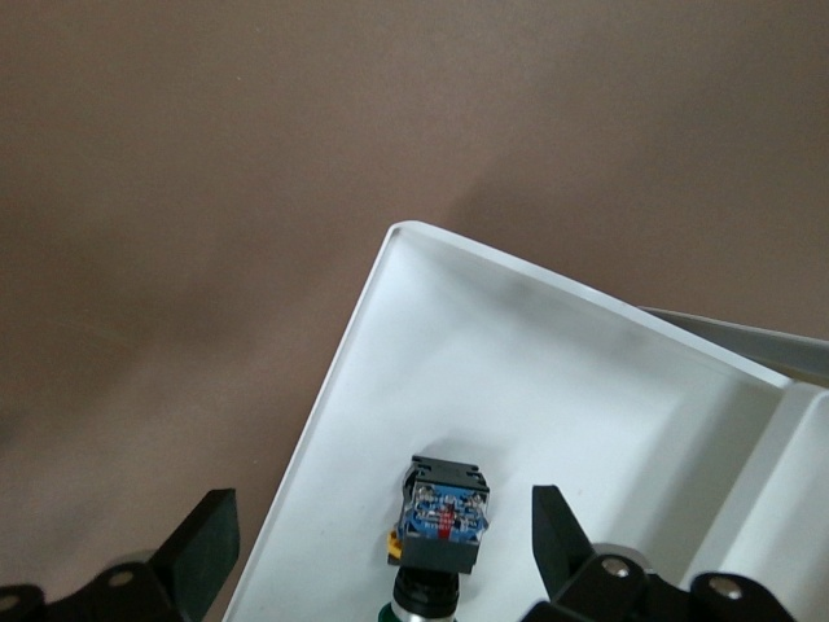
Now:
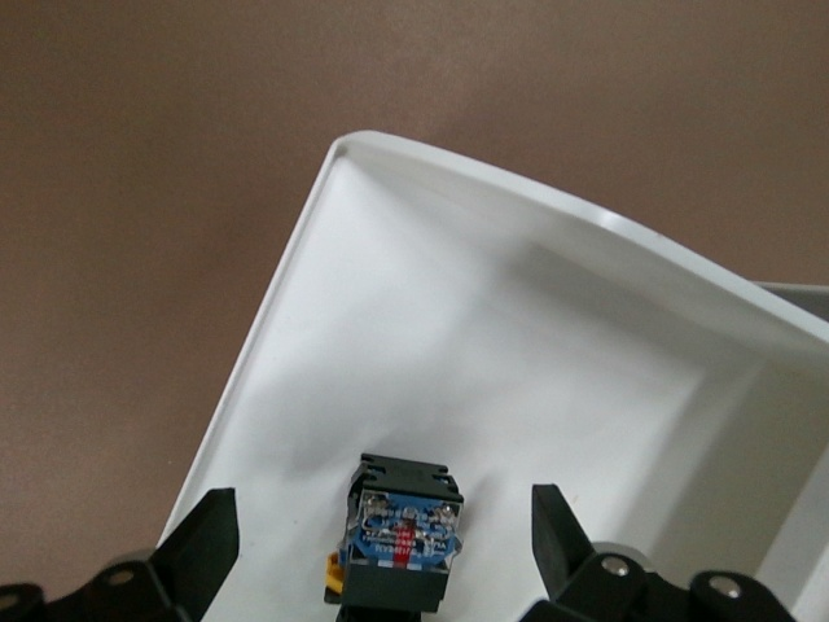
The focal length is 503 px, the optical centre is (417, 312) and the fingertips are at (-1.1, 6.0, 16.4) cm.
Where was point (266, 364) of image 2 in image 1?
[341, 391]
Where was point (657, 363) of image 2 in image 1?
[645, 385]
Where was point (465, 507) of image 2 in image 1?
[492, 495]
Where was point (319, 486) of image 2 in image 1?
[381, 480]
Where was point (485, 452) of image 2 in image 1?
[508, 455]
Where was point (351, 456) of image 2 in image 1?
[405, 458]
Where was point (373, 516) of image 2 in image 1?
[423, 502]
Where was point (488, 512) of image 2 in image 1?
[511, 498]
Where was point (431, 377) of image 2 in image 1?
[466, 397]
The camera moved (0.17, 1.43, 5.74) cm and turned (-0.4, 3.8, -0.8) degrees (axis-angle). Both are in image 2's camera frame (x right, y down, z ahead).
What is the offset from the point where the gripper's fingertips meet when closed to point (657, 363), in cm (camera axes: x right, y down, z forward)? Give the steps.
Same point in image 1: (645, 385)
Lens distortion: small
Without the rotation = (645, 385) rotated by (0.4, -3.8, 0.8) degrees = (605, 382)
Disparity in x = 605 - 657 = -52 px
Pixels from centre = 605 - 417 = 188 px
Depth = (focal length * move right - pixels from centre * move ahead) / disparity = (503 * 0.17 - 188 * 5.74) / (-52) = (85.51 - 1079.12) / (-52) = -993.61 / (-52) = 19.1 cm
Right of the camera = (x - centre x) * depth / focal length = (657 - 417) * 19.1 / 503 = 9.1 cm
Down from the camera = (y - centre y) * depth / focal length = (363 - 312) * 19.1 / 503 = 1.9 cm
From the fingertips = (right, down, depth) - fingertips = (9.1, 1.9, 19.1) - (-1.1, 6.0, 16.4) = (10.2, -4.1, 2.7) cm
Would the fingertips close on that exact spot? no
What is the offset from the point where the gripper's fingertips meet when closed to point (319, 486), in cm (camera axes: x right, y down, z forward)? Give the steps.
Same point in image 1: (381, 480)
Lens distortion: small
Without the rotation = (381, 480) rotated by (0.4, -3.8, 0.8) degrees = (345, 477)
Disparity in x = 345 - 319 = 26 px
Pixels from centre = 345 - 417 = -72 px
Depth = (focal length * move right - pixels from centre * move ahead) / disparity = (503 * 0.17 - (-72) * 5.74) / 26 = (85.51 - (-413.28)) / 26 = 498.79 / 26 = 19.2 cm
Right of the camera = (x - centre x) * depth / focal length = (319 - 417) * 19.2 / 503 = -3.7 cm
Down from the camera = (y - centre y) * depth / focal length = (486 - 312) * 19.2 / 503 = 6.6 cm
From the fingertips = (right, down, depth) - fingertips = (-3.7, 6.6, 19.2) - (-1.1, 6.0, 16.4) = (-2.6, 0.6, 2.8) cm
Would the fingertips close on that exact spot? no
